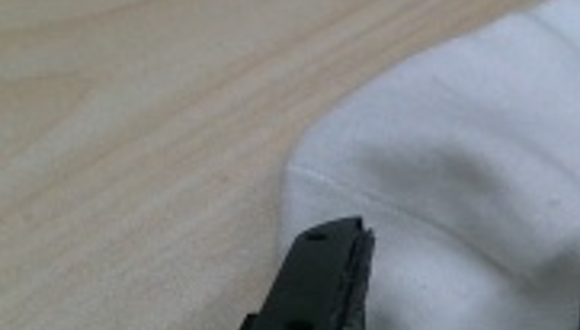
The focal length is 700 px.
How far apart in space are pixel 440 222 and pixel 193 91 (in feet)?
0.197

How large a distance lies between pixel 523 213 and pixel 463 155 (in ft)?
0.041

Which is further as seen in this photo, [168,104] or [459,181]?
[168,104]

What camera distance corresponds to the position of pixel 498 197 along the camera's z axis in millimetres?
98

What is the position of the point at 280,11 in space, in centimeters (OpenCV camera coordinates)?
(-0.1, -3.2, 15.5)

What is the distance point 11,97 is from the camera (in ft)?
0.454

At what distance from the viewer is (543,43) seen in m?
0.134

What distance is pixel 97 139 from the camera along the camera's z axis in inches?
5.27

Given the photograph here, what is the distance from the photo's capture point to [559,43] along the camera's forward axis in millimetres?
136

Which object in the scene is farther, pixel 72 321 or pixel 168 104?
pixel 168 104

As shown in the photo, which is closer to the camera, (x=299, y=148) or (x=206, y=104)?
(x=299, y=148)

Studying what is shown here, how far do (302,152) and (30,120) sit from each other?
53 mm

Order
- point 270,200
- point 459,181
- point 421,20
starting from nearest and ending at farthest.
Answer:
point 459,181
point 270,200
point 421,20

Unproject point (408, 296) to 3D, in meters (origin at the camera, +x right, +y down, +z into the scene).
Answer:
(0.017, 0.018, 0.095)

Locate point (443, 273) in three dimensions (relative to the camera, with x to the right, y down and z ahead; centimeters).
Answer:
(2.2, 1.6, 9.7)

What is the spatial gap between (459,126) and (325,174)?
2.2 centimetres

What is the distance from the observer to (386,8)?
0.517 ft

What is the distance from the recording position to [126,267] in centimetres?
11.9

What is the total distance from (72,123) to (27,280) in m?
0.031

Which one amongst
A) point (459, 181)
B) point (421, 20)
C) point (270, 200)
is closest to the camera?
point (459, 181)

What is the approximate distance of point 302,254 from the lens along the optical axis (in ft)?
0.287

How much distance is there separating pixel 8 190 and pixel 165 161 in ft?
0.084

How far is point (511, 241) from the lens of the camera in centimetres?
9.7
